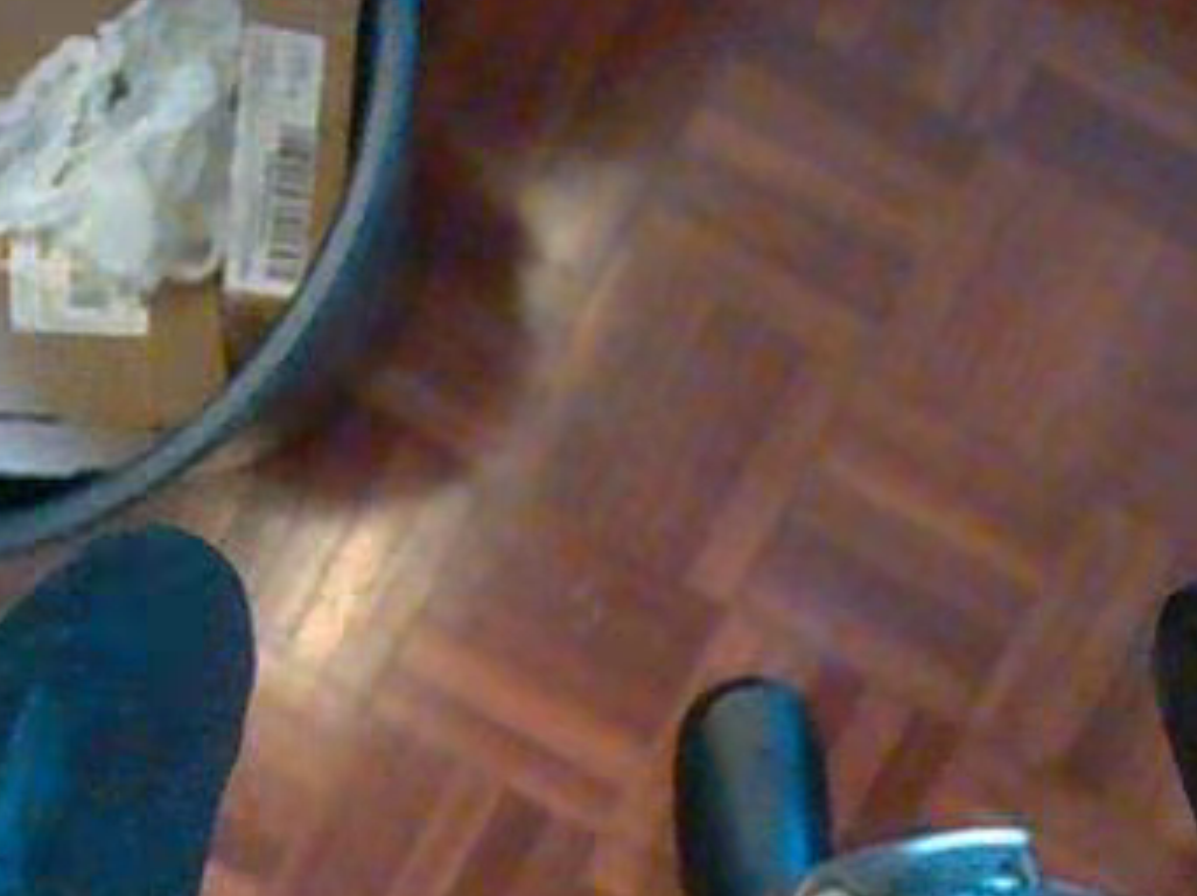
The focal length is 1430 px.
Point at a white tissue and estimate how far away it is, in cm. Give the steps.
Position in the image: (99, 162)
Endpoints: (36, 66), (155, 287)
Size in pixels = √((155 - 36)² + (287 - 66)²) = 251 px
True size ≈ 8.9 cm
Distance = focal length · true size / size in pixels = 1430 · 8.9 / 251 = 50.7 cm
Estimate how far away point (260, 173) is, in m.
0.498
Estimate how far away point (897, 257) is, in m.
0.651
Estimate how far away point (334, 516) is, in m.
0.661
